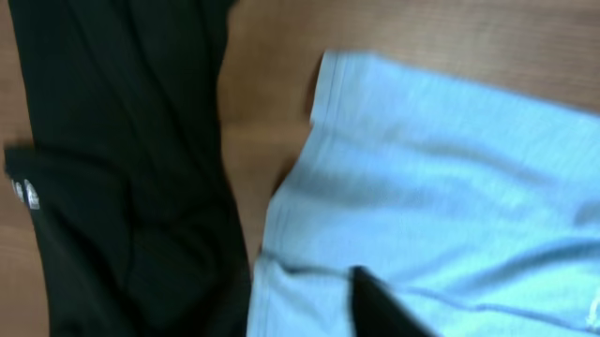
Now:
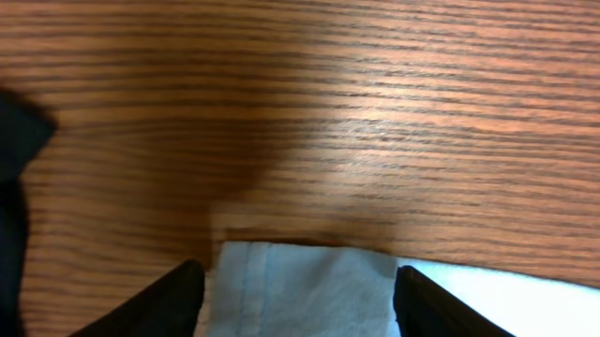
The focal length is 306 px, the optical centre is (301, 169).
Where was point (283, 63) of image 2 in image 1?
out of view
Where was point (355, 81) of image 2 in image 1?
out of view
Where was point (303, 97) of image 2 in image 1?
out of view
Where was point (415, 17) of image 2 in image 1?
out of view
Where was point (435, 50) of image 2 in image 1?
out of view
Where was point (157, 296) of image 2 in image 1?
on the gripper
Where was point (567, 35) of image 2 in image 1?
out of view
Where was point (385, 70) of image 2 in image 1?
out of view
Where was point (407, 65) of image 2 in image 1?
out of view
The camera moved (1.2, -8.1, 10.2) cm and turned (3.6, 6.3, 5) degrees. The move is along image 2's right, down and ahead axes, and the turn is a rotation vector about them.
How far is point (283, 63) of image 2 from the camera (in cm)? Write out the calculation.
Match in image 1: out of view, so can't triangulate
Depth ≈ 8.9 cm
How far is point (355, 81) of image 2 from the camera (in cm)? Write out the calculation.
Match in image 1: out of view, so can't triangulate
Depth ≈ 9.1 cm
